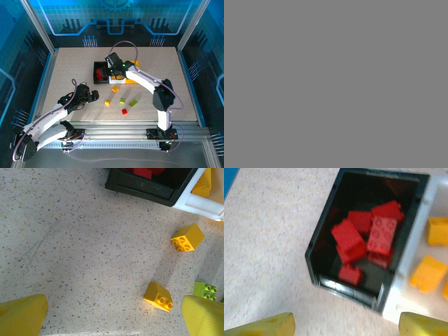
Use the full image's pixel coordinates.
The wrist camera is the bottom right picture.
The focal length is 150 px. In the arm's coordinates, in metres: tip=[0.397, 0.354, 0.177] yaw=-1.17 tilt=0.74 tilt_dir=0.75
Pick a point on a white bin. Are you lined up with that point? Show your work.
White bin: at (413, 248)
Spot straight below the gripper: (373, 308)
Gap right in the image: about 0.052 m
Gap up in the image: about 0.067 m
Image right, in the arm's axes = (cos(yaw), sin(yaw)) = (cos(-1.17), sin(-1.17)) = (0.390, -0.921)
Image up, in the arm's axes = (-sin(yaw), cos(yaw)) = (0.921, 0.390)
Move = gap right * image right + gap up * image up = 0.052 * (0.390, -0.921) + 0.067 * (0.921, 0.390) = (0.082, -0.022) m
Target = tip + move = (0.397, 0.354) + (0.082, -0.022) = (0.479, 0.332) m
Distance to move = sqrt(0.082^2 + (-0.022)^2) = 0.085 m
Lined up (within 0.02 m)? 0.085 >= 0.02, so no
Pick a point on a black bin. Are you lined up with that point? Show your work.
Black bin: at (321, 252)
Spot straight below the gripper: (373, 308)
Gap right in the image: about -0.071 m
Gap up in the image: about 0.082 m
Image right, in the arm's axes = (cos(yaw), sin(yaw)) = (cos(-1.17), sin(-1.17)) = (0.390, -0.921)
Image up, in the arm's axes = (-sin(yaw), cos(yaw)) = (0.921, 0.390)
Move = gap right * image right + gap up * image up = -0.071 * (0.390, -0.921) + 0.082 * (0.921, 0.390) = (0.048, 0.097) m
Target = tip + move = (0.397, 0.354) + (0.048, 0.097) = (0.445, 0.451) m
Distance to move = sqrt(0.048^2 + 0.097^2) = 0.108 m
Lined up (within 0.02 m)? 0.108 >= 0.02, so no
